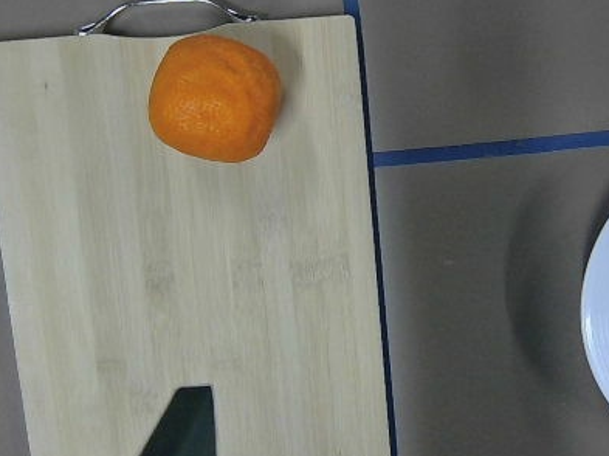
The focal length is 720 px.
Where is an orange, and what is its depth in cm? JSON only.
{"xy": [214, 104], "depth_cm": 38.7}
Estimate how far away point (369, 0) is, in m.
0.460
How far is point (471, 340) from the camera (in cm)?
48.7
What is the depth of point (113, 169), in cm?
46.0
